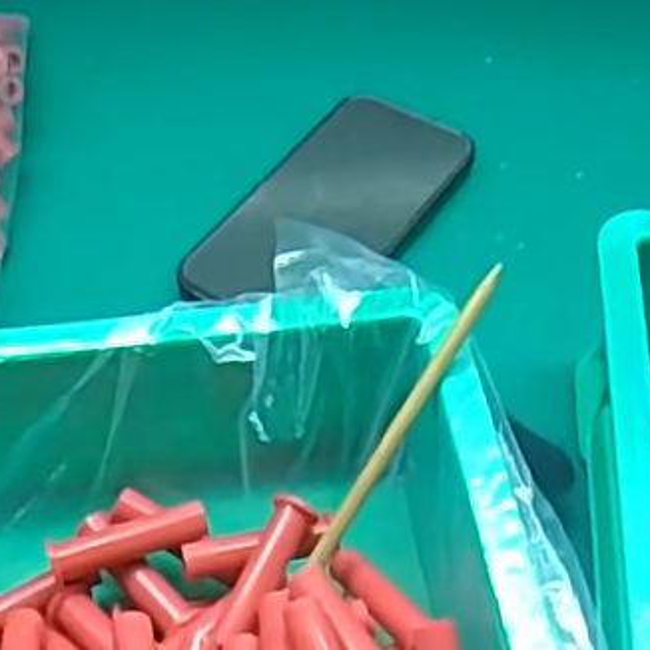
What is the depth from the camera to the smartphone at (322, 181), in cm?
52.4
